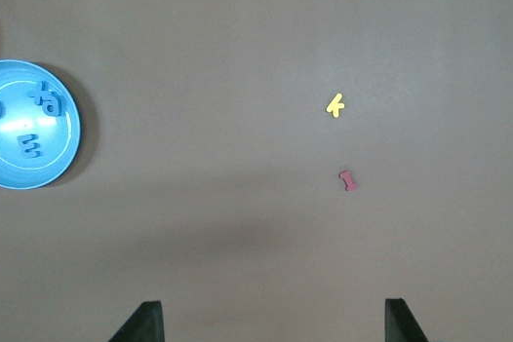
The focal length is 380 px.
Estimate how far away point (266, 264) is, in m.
0.62
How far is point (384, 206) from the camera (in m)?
0.61
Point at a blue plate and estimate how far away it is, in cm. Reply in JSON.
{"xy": [31, 113], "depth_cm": 59.0}
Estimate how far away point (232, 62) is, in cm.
58.5
